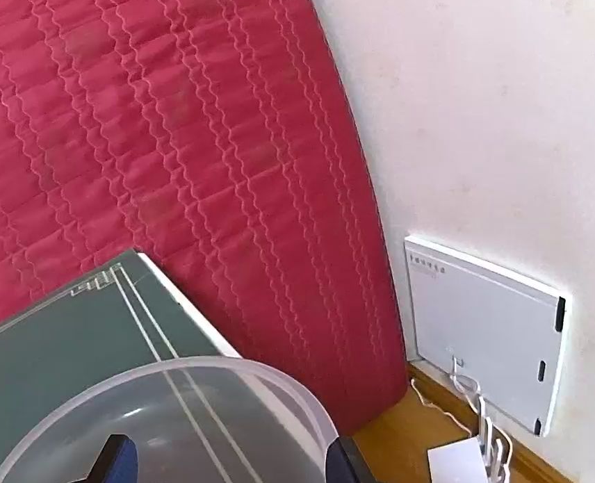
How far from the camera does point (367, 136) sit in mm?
888

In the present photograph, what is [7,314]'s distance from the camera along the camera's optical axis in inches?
22.97

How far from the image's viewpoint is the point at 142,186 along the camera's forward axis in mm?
679

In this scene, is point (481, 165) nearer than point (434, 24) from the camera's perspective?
No

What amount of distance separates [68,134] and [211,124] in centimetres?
24.1

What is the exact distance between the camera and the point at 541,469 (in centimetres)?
72.7

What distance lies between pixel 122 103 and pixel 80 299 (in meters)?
0.33

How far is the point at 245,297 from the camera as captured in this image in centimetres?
79.8

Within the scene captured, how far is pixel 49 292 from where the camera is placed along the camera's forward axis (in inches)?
23.17

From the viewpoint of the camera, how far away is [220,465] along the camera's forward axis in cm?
22.2

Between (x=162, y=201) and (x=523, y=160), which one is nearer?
(x=523, y=160)

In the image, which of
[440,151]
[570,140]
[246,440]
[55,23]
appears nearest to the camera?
[246,440]

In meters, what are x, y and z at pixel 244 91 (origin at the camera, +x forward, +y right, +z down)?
(0.741, -0.086, -0.273)

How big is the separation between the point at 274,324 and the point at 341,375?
246 mm

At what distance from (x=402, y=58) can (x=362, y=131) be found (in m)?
0.21

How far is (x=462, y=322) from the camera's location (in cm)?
84.7

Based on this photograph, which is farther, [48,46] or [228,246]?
[228,246]

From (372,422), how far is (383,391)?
0.10 meters

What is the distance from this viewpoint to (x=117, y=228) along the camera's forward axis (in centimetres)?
66.7

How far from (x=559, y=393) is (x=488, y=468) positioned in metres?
0.29

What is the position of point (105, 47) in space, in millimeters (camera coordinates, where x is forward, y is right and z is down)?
(607, -292, -335)

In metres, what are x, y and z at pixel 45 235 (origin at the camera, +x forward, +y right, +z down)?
(0.608, -0.398, -0.025)

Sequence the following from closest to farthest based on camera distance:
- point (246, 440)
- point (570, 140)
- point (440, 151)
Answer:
point (246, 440), point (570, 140), point (440, 151)
